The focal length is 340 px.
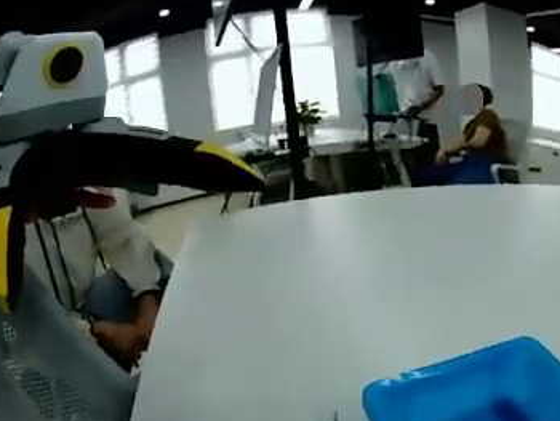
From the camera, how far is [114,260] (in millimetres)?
847

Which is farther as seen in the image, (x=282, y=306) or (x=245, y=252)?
(x=245, y=252)

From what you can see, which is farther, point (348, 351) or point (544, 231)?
point (544, 231)

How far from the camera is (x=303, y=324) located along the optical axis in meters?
0.298

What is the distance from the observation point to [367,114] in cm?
180.6

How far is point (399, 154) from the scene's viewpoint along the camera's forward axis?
7.073 feet

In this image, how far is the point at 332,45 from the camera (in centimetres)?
402.7

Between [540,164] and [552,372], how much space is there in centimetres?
332.8

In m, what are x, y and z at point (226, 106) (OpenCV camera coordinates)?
(-0.696, -1.331, 4.103)

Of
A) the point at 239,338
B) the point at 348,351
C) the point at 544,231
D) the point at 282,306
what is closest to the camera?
the point at 348,351

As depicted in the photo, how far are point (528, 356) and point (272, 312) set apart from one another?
23.8cm

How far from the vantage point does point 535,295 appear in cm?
28.0

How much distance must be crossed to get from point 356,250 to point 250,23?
4272mm

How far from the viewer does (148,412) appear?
0.700ft

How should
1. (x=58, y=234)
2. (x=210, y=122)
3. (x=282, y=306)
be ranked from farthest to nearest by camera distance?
(x=210, y=122)
(x=58, y=234)
(x=282, y=306)

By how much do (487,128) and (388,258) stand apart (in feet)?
6.177

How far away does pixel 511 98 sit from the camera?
3107mm

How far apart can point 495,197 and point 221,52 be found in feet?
13.206

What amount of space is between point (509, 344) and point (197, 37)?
4530mm

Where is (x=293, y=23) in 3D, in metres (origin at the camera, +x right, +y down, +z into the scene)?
(0.058, -2.470, 3.920)

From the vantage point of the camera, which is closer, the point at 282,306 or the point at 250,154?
the point at 282,306

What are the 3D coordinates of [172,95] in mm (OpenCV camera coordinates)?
(-1386, -1520, 3997)

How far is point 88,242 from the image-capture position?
836 mm
